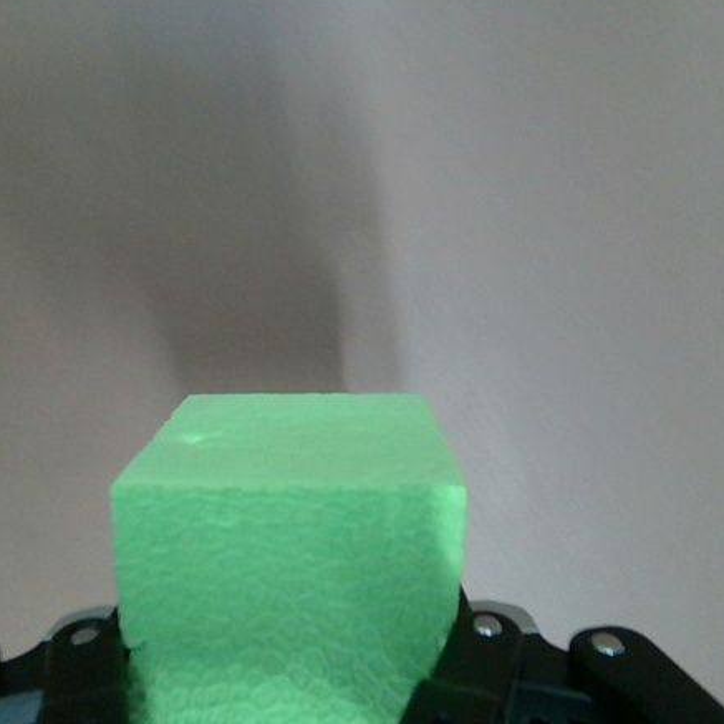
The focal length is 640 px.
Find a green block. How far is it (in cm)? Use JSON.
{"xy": [287, 526], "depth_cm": 10.9}
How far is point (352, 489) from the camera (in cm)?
10.8
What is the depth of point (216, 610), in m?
0.111
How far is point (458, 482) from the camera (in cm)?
11.0
